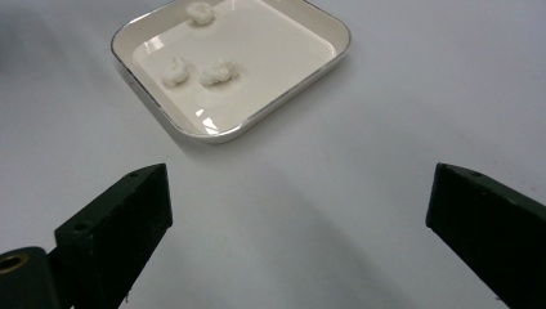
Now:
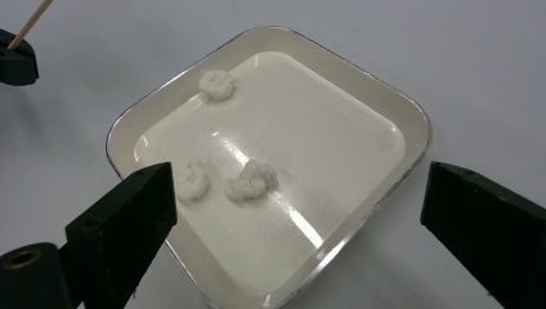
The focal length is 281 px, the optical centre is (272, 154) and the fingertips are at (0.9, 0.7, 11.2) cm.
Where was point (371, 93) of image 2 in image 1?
[313, 21]
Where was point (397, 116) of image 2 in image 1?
[330, 36]
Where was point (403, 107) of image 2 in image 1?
[334, 28]
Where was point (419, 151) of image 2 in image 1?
[340, 51]
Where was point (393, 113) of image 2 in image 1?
[328, 34]
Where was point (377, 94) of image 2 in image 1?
[317, 21]
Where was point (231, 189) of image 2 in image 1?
[203, 74]
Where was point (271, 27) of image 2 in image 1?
out of view
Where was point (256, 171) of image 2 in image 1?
[223, 63]
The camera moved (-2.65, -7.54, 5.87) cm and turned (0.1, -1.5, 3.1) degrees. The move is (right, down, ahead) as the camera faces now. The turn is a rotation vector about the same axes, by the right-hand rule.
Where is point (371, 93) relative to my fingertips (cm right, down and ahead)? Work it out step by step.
Same point in image 1: (313, 21)
Lens distortion: small
With the camera's turn undone = (313, 21) rotated by (-0.1, 1.5, -3.1) degrees = (313, 19)
Parallax in y = 19 - 93 = -74 px
Pixels from centre = 19 - 154 = -135 px
Depth = (focal length · move down - pixels from centre · move ahead) / parallax = (281 · (-7.54) - (-135) · 5.87) / (-74) = (-2118.74 - (-792.45)) / (-74) = -1326.29 / (-74) = 17.9 cm
Right of the camera = (x - centre x) · depth / focal length = (371 - 272) · 17.9 / 281 = 6.3 cm
Down from the camera = (y - centre y) · depth / focal length = (93 - 154) · 17.9 / 281 = -3.9 cm
Offset = (right, down, depth) - fingertips = (6.3, -3.9, 17.9) - (0.9, 0.7, 11.2) = (5.4, -4.6, 6.7) cm
Would closing now pinch that exact spot? no
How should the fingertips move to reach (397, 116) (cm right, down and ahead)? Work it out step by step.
Same point in image 1: (330, 36)
Lens distortion: small
With the camera's turn undone = (330, 36) rotated by (-0.1, 1.5, -3.1) degrees = (331, 33)
Parallax in y = 33 - 116 = -83 px
Pixels from centre = 33 - 154 = -121 px
Depth = (focal length · move down - pixels from centre · move ahead) / parallax = (281 · (-7.54) - (-121) · 5.87) / (-83) = (-2118.74 - (-710.27)) / (-83) = -1408.47 / (-83) = 17.0 cm
Right of the camera = (x - centre x) · depth / focal length = (397 - 272) · 17.0 / 281 = 7.6 cm
Down from the camera = (y - centre y) · depth / focal length = (116 - 154) · 17.0 / 281 = -2.3 cm
Offset = (right, down, depth) - fingertips = (7.6, -2.3, 17.0) - (0.9, 0.7, 11.2) = (6.7, -3.0, 5.8) cm
Would closing now pinch that exact spot? no
